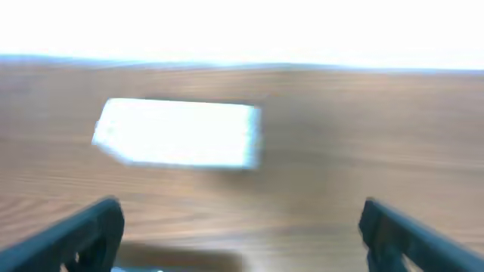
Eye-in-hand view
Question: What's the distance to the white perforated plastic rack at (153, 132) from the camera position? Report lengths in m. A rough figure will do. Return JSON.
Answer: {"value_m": 0.28}

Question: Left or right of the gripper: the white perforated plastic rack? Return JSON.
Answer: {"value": "left"}

